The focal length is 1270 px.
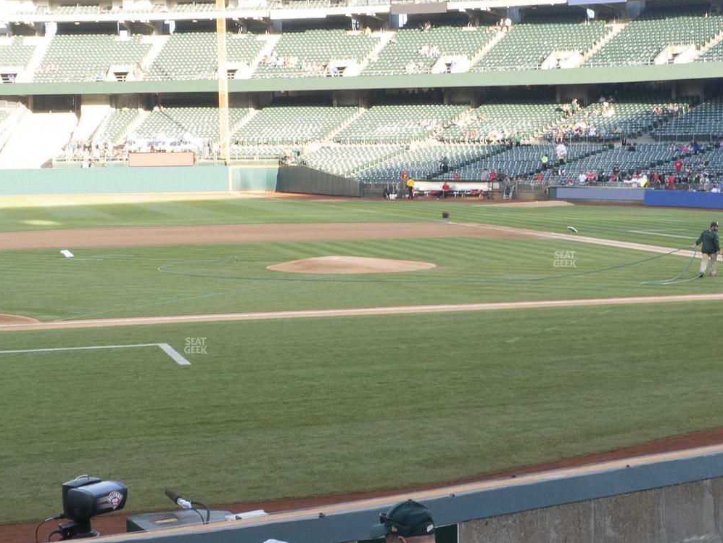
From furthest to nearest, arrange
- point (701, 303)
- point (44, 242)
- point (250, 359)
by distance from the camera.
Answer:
point (44, 242) → point (701, 303) → point (250, 359)

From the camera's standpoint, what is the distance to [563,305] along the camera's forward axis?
27218 mm

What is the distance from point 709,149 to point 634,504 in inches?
2540

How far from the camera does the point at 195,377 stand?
62.9 ft

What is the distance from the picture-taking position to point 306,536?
23.8 ft

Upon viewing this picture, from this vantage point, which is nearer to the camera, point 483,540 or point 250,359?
point 483,540

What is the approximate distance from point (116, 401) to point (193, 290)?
519 inches

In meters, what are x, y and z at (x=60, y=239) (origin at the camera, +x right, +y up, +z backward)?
(-10.76, 1.12, -45.61)

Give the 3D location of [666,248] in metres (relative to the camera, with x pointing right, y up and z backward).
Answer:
(9.65, 0.72, -40.25)

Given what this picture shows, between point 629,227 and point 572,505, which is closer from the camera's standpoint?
point 572,505

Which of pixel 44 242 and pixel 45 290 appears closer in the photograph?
pixel 45 290

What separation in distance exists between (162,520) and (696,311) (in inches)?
769

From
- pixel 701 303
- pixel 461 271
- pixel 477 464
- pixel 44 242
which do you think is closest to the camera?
pixel 477 464

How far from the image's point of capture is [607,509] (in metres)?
8.16

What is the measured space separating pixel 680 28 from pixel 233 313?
2335 inches

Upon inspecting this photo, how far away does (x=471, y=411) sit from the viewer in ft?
54.7

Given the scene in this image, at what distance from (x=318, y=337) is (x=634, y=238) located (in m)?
23.3

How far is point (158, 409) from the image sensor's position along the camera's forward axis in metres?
16.9

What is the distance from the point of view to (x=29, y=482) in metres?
13.3

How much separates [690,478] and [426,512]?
3.10 m

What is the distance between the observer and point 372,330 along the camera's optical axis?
78.7ft

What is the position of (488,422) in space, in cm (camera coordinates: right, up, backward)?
(160, -190, -1598)

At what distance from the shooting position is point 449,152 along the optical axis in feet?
260
